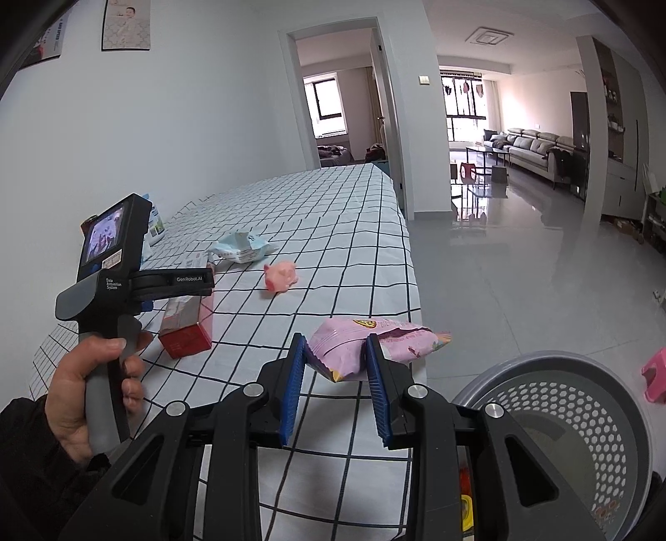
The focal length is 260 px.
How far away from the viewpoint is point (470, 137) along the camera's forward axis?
4.984 meters

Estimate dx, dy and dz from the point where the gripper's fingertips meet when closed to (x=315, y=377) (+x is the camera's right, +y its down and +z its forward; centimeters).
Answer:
(-1.6, 3.9, 6.9)

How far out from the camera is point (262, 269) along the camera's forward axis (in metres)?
0.368

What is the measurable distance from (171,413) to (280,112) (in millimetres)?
2370

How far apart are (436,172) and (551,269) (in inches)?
49.78

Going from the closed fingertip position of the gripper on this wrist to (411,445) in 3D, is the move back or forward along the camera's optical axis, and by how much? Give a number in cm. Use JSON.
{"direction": "back", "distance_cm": 6.5}

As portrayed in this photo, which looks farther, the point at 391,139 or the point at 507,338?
the point at 391,139

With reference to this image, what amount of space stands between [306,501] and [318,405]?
0.075 m

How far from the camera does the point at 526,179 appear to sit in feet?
10.293

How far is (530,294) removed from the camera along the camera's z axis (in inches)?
47.03

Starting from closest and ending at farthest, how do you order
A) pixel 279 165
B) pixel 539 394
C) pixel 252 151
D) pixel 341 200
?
pixel 539 394
pixel 341 200
pixel 252 151
pixel 279 165

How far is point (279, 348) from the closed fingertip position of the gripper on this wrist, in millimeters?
118

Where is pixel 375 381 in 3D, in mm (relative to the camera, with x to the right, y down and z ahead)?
(15, 36, 89)

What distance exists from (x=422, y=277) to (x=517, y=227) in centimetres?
130.8

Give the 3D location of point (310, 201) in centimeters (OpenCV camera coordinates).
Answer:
(-6.0, -21.2, 63.0)

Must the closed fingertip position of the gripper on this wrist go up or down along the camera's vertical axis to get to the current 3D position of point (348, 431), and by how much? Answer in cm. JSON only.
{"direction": "down", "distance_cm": 6.4}

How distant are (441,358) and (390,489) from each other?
3.356 feet

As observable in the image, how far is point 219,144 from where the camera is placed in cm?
120.1

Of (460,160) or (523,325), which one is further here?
(460,160)

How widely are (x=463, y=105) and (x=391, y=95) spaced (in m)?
4.828

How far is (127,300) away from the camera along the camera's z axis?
14.6cm

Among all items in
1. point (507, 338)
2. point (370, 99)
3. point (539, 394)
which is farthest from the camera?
point (370, 99)

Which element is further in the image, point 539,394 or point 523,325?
point 523,325

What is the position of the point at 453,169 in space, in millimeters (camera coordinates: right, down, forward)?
(1569, -1512, 2860)

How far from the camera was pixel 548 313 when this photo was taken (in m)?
1.043

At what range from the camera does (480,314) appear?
3.843 feet

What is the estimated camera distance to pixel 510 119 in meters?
4.074
